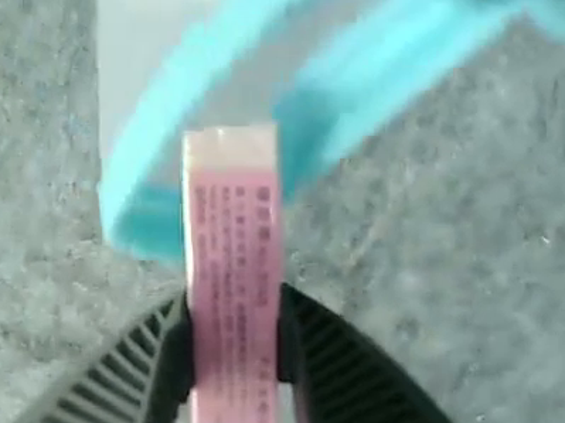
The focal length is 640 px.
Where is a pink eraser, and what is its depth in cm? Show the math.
Pixel: (232, 219)
Edges: (187, 287), (279, 287)
Size in the image = 279 - 187 = 92 px
Physical size ~ 1.7 cm
Distance = focal length * physical size / size in the image = 640 * 1.7 / 92 = 11.8 cm
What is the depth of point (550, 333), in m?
0.20
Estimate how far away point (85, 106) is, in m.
0.23
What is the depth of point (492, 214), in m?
0.20
